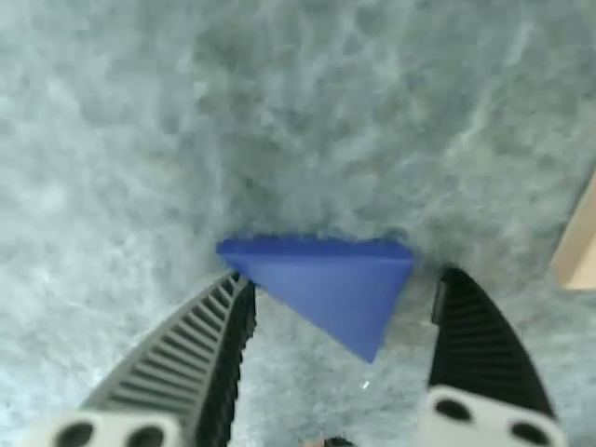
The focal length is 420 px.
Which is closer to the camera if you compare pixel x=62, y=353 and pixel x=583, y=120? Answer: Pixel x=583, y=120
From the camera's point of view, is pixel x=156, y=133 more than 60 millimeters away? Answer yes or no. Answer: Yes
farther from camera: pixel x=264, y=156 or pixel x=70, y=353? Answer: Pixel x=70, y=353
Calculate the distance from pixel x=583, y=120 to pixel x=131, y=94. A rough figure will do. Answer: 93 millimeters
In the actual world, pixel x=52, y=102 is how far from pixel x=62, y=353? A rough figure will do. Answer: 88 millimeters
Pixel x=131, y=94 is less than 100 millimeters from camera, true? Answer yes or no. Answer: Yes
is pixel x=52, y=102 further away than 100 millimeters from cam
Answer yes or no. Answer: No
